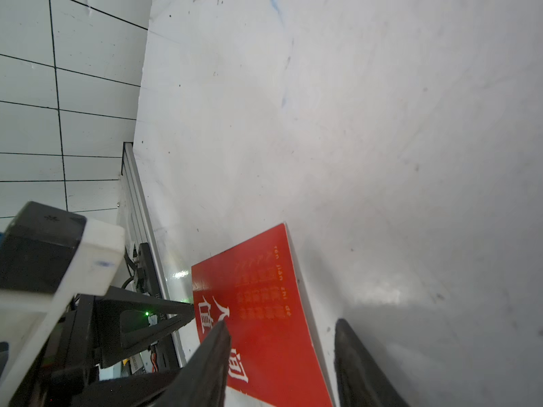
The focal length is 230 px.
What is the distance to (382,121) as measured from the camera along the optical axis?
0.080 metres

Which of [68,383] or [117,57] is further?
[117,57]

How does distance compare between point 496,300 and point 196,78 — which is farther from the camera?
point 196,78

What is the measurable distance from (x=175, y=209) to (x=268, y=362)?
17.4cm

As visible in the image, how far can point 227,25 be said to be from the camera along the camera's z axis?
15.5 centimetres

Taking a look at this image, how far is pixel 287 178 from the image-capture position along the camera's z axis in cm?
11.8

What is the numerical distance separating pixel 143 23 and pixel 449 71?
0.410m

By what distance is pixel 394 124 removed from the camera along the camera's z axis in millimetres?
77

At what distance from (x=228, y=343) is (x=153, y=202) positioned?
0.878ft

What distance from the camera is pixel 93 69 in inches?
13.57

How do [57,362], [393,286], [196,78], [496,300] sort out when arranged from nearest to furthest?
[496,300] < [393,286] < [57,362] < [196,78]

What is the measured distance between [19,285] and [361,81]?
6.49 inches

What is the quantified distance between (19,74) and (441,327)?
496mm

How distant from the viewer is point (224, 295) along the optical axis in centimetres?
17.0

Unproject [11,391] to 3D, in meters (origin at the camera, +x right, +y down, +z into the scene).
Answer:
(-0.126, 0.085, 0.115)

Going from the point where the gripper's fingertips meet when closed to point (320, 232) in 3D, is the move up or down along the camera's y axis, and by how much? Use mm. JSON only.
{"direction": "up", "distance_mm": 38}

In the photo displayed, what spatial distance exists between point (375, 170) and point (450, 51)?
0.037 meters

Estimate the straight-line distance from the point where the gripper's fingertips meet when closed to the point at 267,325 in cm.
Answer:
4.0

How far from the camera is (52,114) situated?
1.176ft

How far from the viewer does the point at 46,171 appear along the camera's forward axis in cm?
41.1

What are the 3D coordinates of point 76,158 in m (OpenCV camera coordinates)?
(-0.347, -0.075, 0.419)

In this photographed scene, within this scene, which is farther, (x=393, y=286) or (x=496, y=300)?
(x=393, y=286)

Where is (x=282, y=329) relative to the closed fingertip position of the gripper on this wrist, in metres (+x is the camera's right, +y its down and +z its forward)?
(0.002, 0.013, 0.028)

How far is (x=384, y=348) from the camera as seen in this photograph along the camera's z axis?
0.083m

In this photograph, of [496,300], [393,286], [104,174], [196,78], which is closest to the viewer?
[496,300]

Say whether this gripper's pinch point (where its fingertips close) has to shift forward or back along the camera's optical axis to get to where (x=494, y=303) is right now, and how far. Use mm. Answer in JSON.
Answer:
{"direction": "back", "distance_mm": 36}

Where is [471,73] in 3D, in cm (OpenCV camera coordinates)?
(5.5, -3.4, 6.1)
